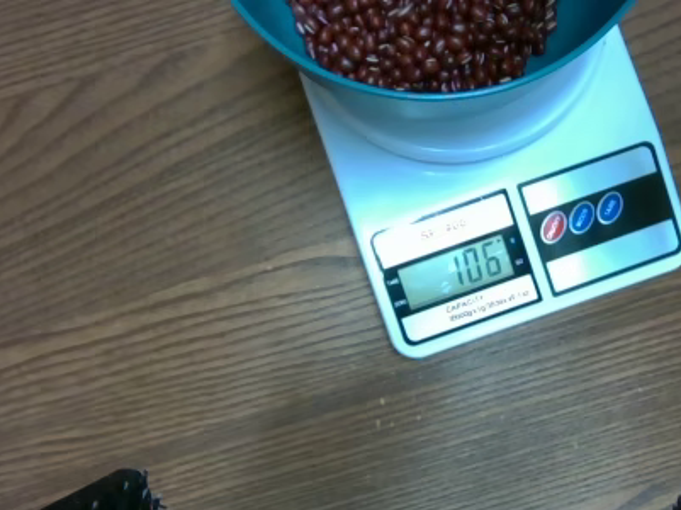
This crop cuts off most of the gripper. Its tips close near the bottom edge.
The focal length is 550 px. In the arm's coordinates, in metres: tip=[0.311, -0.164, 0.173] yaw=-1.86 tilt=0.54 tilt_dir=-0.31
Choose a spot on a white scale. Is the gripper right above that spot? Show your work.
White scale: pixel (501, 237)
Going straight down, the gripper lands at: (415, 408)
Error right in the image ≈ 0.039 m
Error up in the image ≈ 0.082 m
Image right, in the arm's axes = (cos(yaw), sin(yaw)) = (cos(-1.86), sin(-1.86)) = (-0.285, -0.958)
Image up, in the arm's axes = (-sin(yaw), cos(yaw)) = (0.958, -0.285)
Move = error right × image right + error up × image up = 0.039 × (-0.285, -0.958) + 0.082 × (0.958, -0.285) = (0.067, -0.061) m
Target = tip + move = (0.311, -0.164) + (0.067, -0.061) = (0.378, -0.225) m
Distance to move = √(0.067² + (-0.061)²) = 0.091 m
Lined up (within 0.02 m)? 0.091 ≥ 0.02, so no
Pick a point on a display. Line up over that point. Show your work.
Display: pixel (472, 266)
Going straight down, the gripper lands at: (415, 408)
Error right in the image ≈ 0.026 m
Error up in the image ≈ 0.068 m
Image right, in the arm's axes = (cos(yaw), sin(yaw)) = (cos(-1.86), sin(-1.86)) = (-0.285, -0.958)
Image up, in the arm's axes = (-sin(yaw), cos(yaw)) = (0.958, -0.285)
Move = error right × image right + error up × image up = 0.026 × (-0.285, -0.958) + 0.068 × (0.958, -0.285) = (0.058, -0.044) m
Target = tip + move = (0.311, -0.164) + (0.058, -0.044) = (0.369, -0.208) m
Distance to move = √(0.058² + (-0.044)²) = 0.073 m
Lined up already (within 0.02 m)? 0.073 ≥ 0.02, so no
